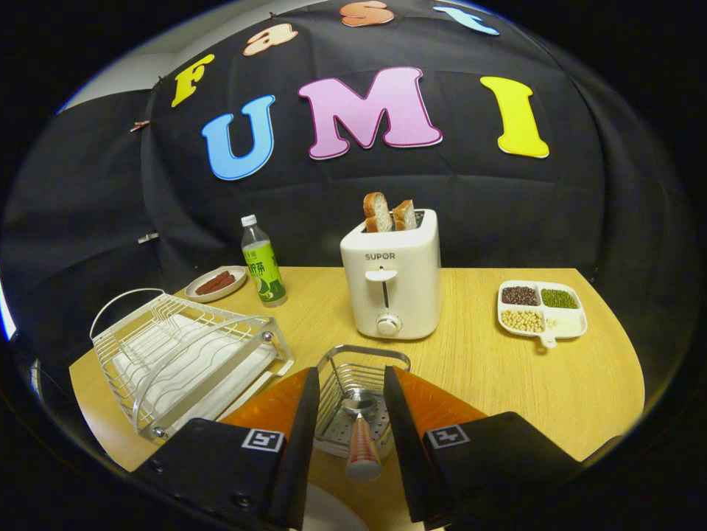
**What depth does the camera see the green bottle seen at (262, 265) at?
a) 44.8 cm
b) 204.3 cm
c) 95.7 cm**
a

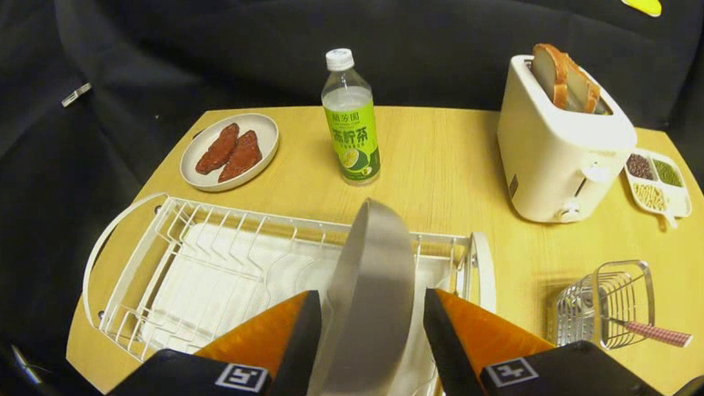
**What depth does the camera see the white toaster seen at (560, 148) at?
a) 23.5 cm
b) 11.6 cm**
a

